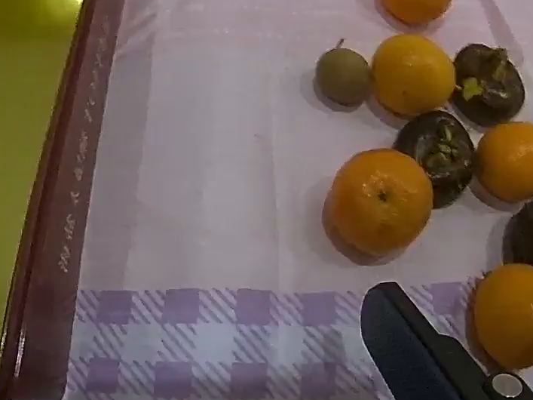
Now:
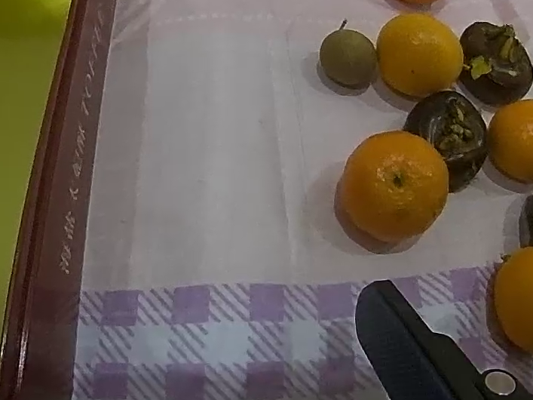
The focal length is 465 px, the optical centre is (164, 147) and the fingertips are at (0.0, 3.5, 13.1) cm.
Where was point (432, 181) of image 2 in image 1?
[416, 198]
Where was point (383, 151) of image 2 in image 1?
[369, 167]
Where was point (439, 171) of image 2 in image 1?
[424, 189]
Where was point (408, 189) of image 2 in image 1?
[393, 205]
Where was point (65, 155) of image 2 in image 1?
[68, 159]
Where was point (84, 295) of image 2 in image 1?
[80, 293]
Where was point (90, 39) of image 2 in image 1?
[96, 49]
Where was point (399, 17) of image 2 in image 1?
[395, 37]
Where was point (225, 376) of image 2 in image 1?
[212, 375]
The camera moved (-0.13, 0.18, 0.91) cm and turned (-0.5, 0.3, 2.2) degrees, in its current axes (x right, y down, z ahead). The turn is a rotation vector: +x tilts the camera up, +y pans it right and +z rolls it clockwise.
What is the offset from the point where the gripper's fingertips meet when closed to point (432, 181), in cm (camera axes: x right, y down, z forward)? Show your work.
Same point in image 1: (416, 198)
Lens distortion: too large to triangulate
Depth by eye ≈ 13.8 cm
Right of the camera ≈ 9.0 cm
Down from the camera ≈ 1.1 cm
Offset = (right, down, depth) - fingertips = (9.0, 1.1, 13.8) - (0.0, 3.5, 13.1) = (9.0, -2.4, 0.7) cm
Between the fingers? no
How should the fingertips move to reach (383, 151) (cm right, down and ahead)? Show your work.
Same point in image 1: (369, 167)
Lens distortion: too large to triangulate
Depth by eye ≈ 14.6 cm
Right of the camera ≈ 7.4 cm
Down from the camera ≈ 0.1 cm
Offset = (right, down, depth) - fingertips = (7.4, 0.1, 14.6) - (0.0, 3.5, 13.1) = (7.4, -3.4, 1.5) cm
Between the fingers? no
